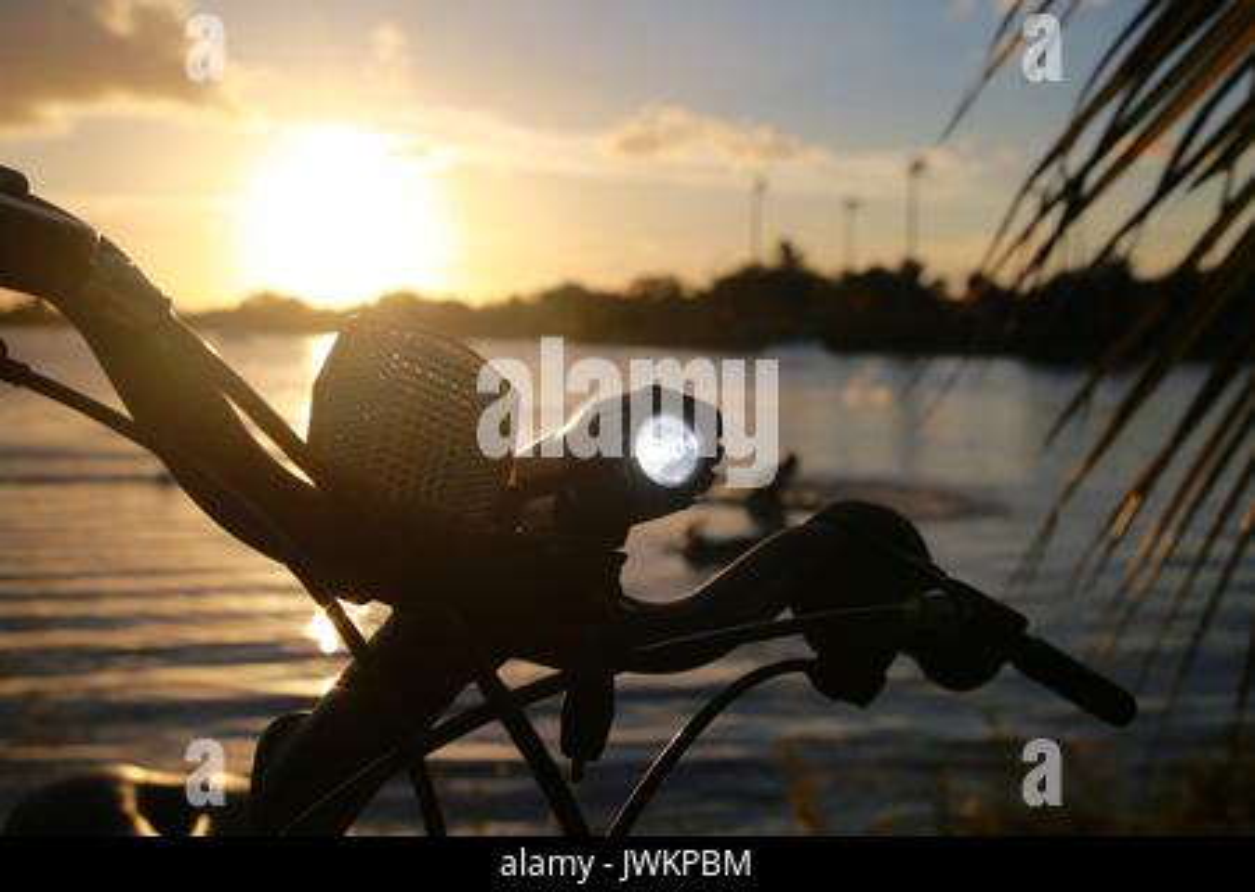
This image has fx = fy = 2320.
Query: I'm wondering how far the brake lever @ (x=999, y=645) is from the lit bicycle headlight @ (x=620, y=464). Use cm. Tell me briefly.
Result: Around 17.6 centimetres, point to point.
